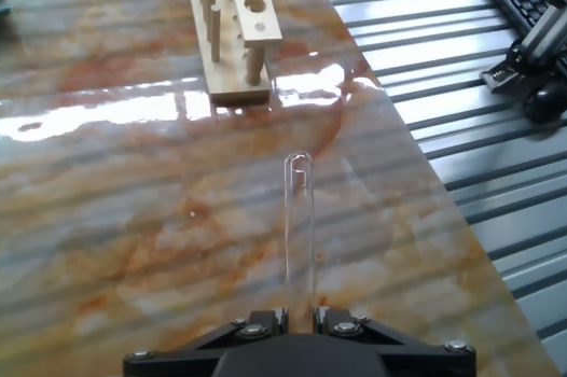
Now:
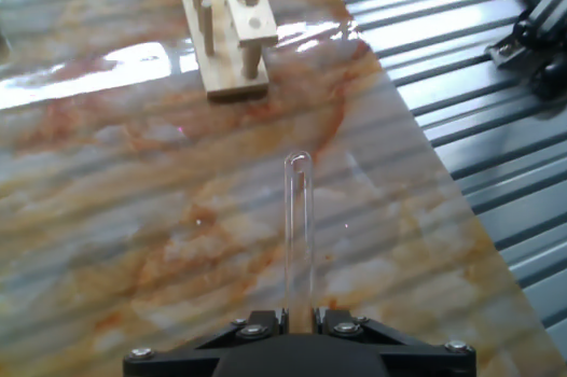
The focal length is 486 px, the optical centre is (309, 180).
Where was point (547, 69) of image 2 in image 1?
[539, 95]
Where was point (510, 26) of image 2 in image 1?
[503, 55]
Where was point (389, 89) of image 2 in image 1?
[386, 104]
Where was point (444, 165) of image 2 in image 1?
[438, 176]
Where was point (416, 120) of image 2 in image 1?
[412, 133]
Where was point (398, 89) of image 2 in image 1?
[394, 105]
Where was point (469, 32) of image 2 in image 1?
[464, 59]
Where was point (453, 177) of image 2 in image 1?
[447, 188]
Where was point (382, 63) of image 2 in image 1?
[380, 80]
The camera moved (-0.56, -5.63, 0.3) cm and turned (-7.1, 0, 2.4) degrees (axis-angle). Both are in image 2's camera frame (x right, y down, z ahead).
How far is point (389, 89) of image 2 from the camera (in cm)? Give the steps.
Match in image 1: (386, 104)
Lens distortion: small
Corrected for the turn = (386, 104) rotated by (7.1, 0, -2.4) degrees = (384, 37)
Parallax in y = 37 − 89 = -52 px
Pixels from centre = 37 − 180 = -143 px
Depth = (focal length × move down − pixels from centre × move ahead) / parallax = (486 × (-5.63) − (-143) × 0.3) / (-52) = (-2736.18 − (-42.9)) / (-52) = -2693.28 / (-52) = 51.8 cm
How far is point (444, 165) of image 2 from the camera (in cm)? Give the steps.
Match in image 1: (438, 176)
Lens distortion: small
Corrected for the turn = (438, 176) rotated by (7.1, 0, -2.4) degrees = (438, 110)
Parallax in y = 110 − 165 = -55 px
Pixels from centre = 110 − 180 = -70 px
Depth = (focal length × move down − pixels from centre × move ahead) / parallax = (486 × (-5.63) − (-70) × 0.3) / (-55) = (-2736.18 − (-21)) / (-55) = -2715.18 / (-55) = 49.4 cm
